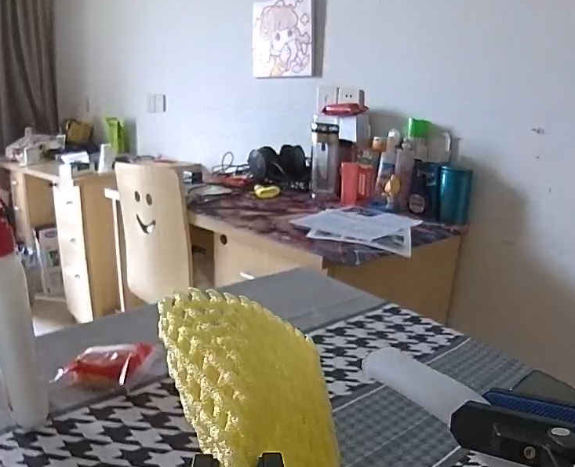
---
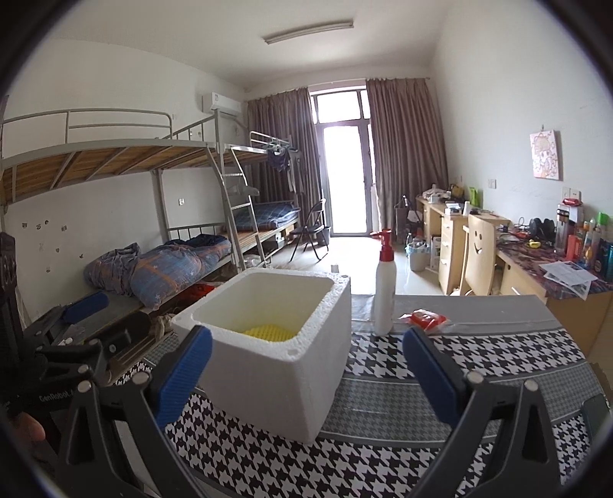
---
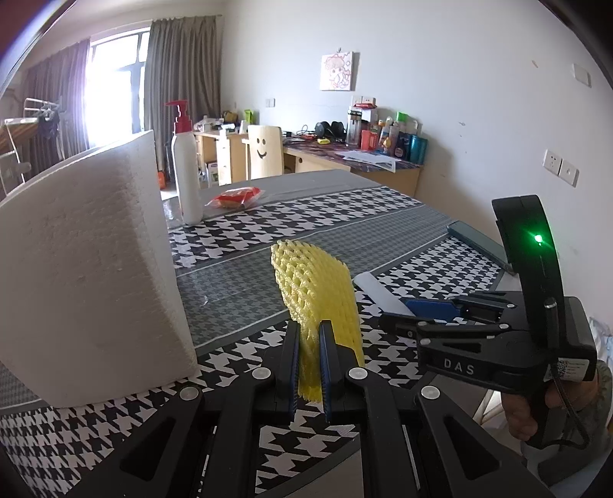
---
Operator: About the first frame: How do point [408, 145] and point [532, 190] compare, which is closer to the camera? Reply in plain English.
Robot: The nearer one is point [532, 190].
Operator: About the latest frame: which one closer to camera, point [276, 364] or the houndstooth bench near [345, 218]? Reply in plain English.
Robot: Point [276, 364] is in front.
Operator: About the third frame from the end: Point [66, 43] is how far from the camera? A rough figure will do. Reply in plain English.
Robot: Around 3.1 meters.
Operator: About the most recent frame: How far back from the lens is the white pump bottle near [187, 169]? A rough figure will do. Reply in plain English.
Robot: 0.3 meters, roughly.
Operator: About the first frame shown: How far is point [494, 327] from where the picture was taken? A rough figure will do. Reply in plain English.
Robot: The camera is 1.2 meters from point [494, 327].
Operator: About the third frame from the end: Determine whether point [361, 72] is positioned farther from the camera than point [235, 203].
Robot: yes
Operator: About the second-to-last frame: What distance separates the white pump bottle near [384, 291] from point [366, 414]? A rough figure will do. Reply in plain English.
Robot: That's roughly 0.2 meters.
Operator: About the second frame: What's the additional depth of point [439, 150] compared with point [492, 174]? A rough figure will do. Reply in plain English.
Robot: 1.4 meters behind.
